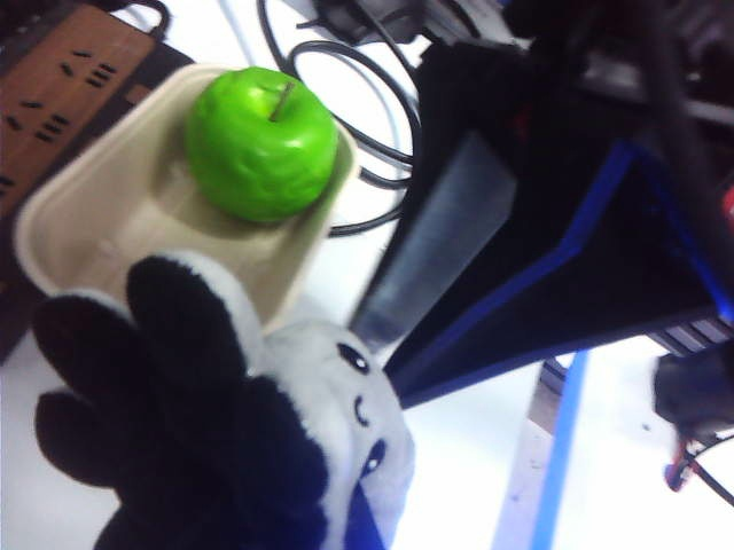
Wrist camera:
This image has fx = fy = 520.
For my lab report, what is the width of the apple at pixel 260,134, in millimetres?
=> 77 millimetres.
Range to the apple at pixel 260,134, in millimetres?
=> 257 millimetres.
